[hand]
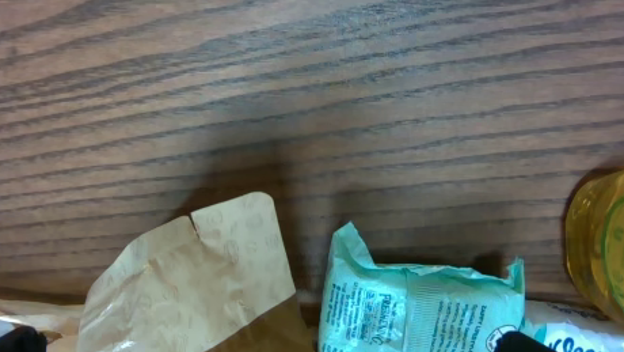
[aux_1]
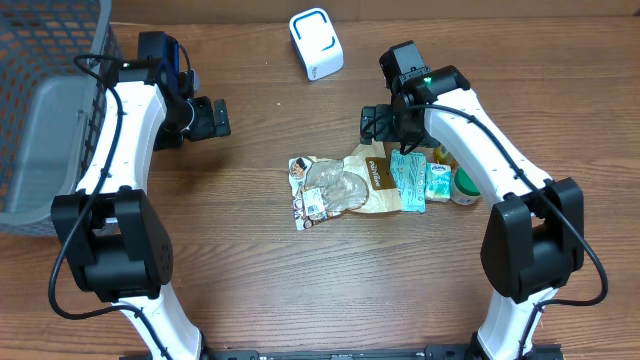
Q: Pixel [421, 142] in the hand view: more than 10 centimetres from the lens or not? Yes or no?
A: Yes
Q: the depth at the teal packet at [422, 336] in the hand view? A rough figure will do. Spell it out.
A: Sixteen centimetres
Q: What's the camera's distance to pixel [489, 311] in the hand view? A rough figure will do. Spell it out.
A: Sixteen centimetres
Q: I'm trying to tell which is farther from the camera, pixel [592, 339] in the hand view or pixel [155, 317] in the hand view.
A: Pixel [592, 339] in the hand view
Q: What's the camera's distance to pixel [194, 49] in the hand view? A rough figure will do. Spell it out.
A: Seventeen centimetres
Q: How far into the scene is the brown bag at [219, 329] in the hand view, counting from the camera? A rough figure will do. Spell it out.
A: Fourteen centimetres
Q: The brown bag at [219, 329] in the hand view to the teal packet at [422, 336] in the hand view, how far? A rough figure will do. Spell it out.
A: Seven centimetres
